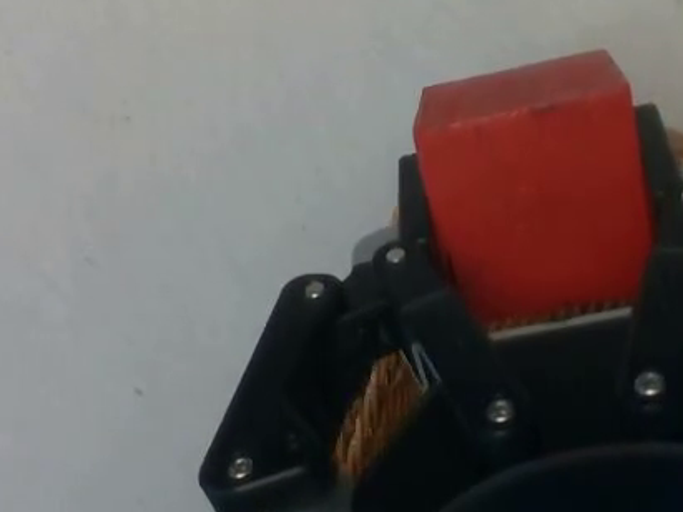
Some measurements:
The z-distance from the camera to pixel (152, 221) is 460 mm.
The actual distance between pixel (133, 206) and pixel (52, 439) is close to 141 mm.
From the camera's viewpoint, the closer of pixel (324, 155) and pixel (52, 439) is pixel (324, 155).
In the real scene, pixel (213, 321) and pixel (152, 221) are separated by 53 mm, point to point.
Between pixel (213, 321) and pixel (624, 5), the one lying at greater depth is pixel (213, 321).
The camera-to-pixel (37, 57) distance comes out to 444 mm.
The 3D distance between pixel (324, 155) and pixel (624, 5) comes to 133 mm.
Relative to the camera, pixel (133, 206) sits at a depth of 459 mm.
